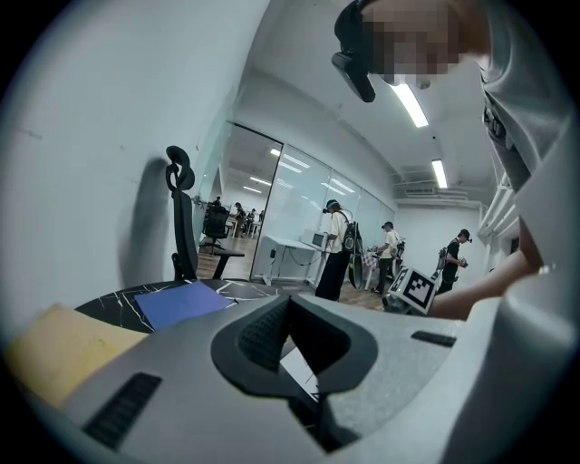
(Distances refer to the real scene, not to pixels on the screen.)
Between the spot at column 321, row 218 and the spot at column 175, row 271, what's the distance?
approximately 8.0 feet
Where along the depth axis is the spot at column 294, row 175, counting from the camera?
approximately 7.4 feet
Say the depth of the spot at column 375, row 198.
approximately 11.0 feet
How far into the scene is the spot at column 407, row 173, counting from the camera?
approximately 10.1 feet
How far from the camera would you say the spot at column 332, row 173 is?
approximately 8.5 feet
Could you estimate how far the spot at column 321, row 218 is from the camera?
approximately 8.7 feet
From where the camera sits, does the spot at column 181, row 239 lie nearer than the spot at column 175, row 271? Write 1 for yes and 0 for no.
1
